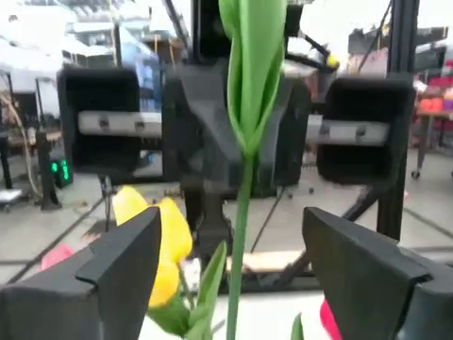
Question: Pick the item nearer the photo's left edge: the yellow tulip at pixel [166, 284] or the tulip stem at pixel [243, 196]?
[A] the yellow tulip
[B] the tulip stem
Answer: [A] the yellow tulip

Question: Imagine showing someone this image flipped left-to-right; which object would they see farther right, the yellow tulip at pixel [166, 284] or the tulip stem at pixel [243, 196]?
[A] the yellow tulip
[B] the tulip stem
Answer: [A] the yellow tulip

